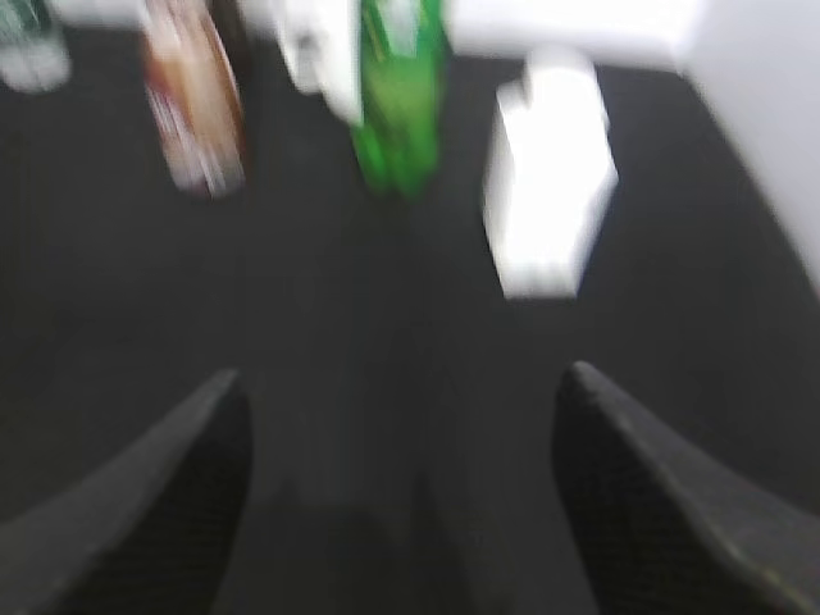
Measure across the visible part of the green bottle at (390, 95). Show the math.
Physical size ≈ 4.8 cm
Edges: (361, 94), (439, 99)
Size in the image = sqrt((439 - 361)^2 + (99 - 94)^2) = 78 px
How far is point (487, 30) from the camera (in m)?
0.552
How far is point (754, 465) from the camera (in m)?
0.309
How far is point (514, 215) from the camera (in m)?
0.341
